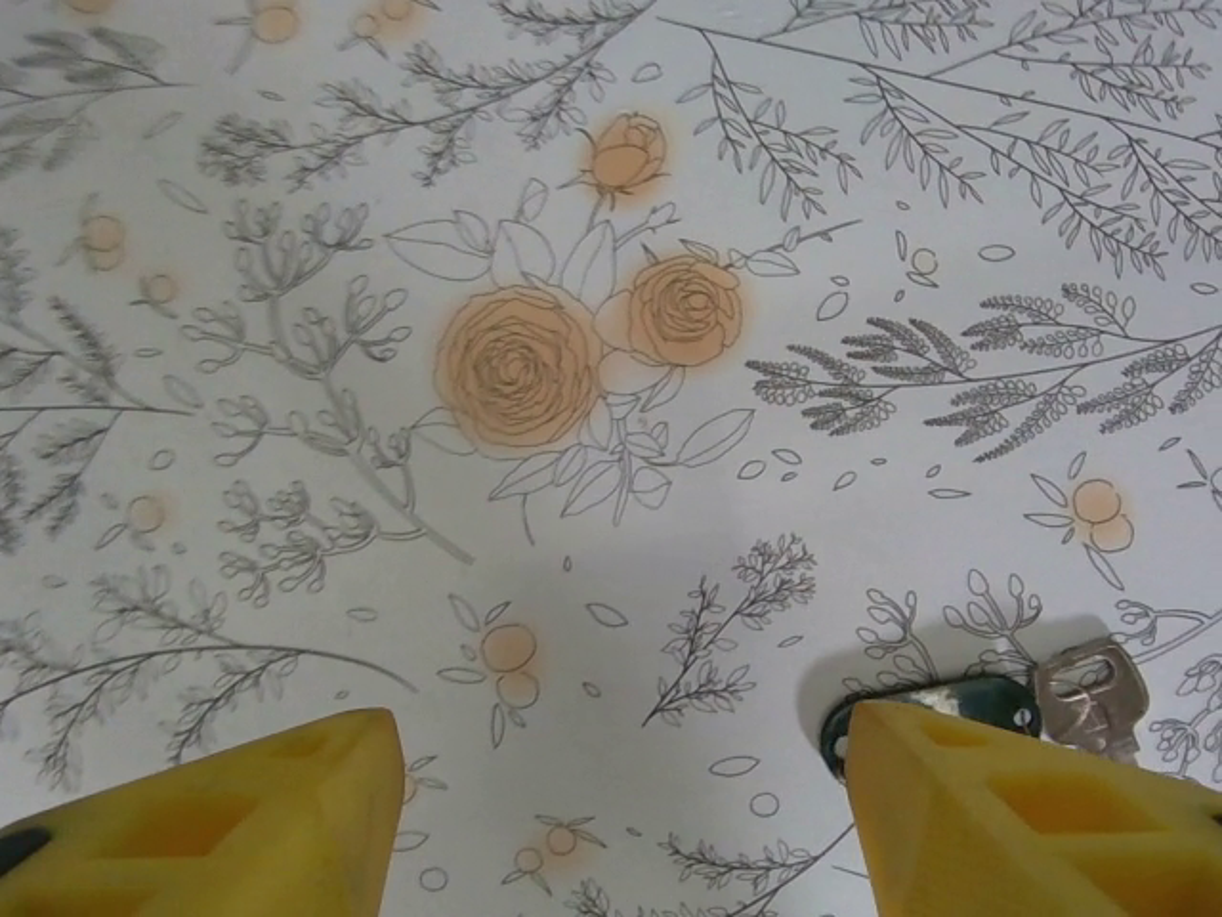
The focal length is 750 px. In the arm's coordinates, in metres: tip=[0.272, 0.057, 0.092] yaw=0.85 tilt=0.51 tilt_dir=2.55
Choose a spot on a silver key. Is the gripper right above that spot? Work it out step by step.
Silver key: at (1093, 696)
Spot straight below the gripper: (646, 634)
Offset right in the image ≈ 0.100 m
Offset up in the image ≈ -0.014 m
Image right, in the arm's axes = (cos(yaw), sin(yaw)) = (cos(0.85), sin(0.85)) = (0.660, 0.751)
Image up, in the arm's axes = (-sin(yaw), cos(yaw)) = (-0.751, 0.660)
Move = offset right × image right + offset up × image up = 0.100 × (0.660, 0.751) + (-0.014) × (-0.751, 0.660) = (0.077, 0.066) m
Goal = tip + move = (0.272, 0.057) + (0.077, 0.066) = (0.349, 0.123) m
Distance to move = √(0.077² + 0.066²) = 0.101 m
Lined up (within 0.02 m)? 0.101 ≥ 0.02, so no
